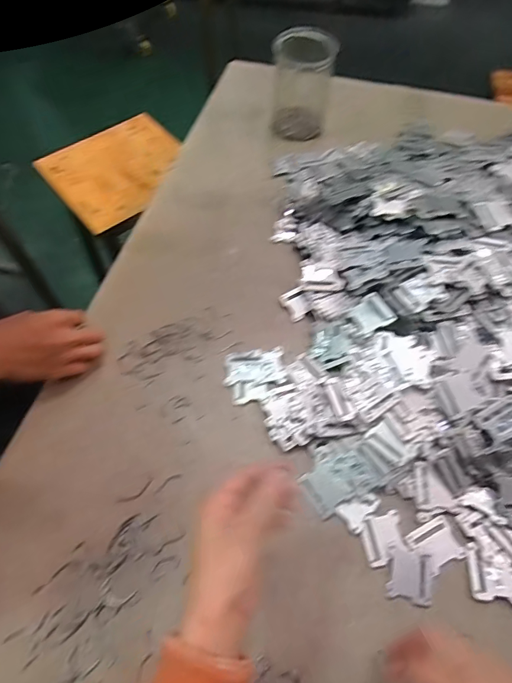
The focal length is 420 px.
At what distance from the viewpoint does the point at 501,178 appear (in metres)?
0.680

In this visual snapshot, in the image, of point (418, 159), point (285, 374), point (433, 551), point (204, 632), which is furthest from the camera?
point (418, 159)

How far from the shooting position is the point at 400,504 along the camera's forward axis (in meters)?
0.462

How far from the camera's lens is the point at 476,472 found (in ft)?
1.509

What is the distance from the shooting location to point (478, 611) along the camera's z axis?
410mm

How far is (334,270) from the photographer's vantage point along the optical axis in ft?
1.896

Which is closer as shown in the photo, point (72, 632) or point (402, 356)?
point (72, 632)

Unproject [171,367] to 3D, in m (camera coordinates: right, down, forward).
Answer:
(-0.108, 0.034, 0.541)

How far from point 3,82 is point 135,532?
2.561 m

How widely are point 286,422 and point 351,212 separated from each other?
1.056 ft

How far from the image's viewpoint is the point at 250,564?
12.17 inches

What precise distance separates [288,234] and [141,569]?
48.1 cm

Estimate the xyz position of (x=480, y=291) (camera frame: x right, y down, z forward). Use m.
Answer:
(0.276, -0.061, 0.520)

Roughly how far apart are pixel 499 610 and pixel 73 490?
1.474 feet

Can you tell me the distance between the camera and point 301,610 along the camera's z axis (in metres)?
0.413

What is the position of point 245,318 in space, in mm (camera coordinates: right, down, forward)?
(-14, -32, 586)

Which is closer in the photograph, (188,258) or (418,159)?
(188,258)

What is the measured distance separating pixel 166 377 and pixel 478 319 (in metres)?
0.395

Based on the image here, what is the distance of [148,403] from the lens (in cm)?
51.7

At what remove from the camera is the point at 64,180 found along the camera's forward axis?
38.32 inches

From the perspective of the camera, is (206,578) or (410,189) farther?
(410,189)

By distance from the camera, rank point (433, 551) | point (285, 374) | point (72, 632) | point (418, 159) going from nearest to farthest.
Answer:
1. point (72, 632)
2. point (433, 551)
3. point (285, 374)
4. point (418, 159)

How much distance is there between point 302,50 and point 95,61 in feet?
6.982
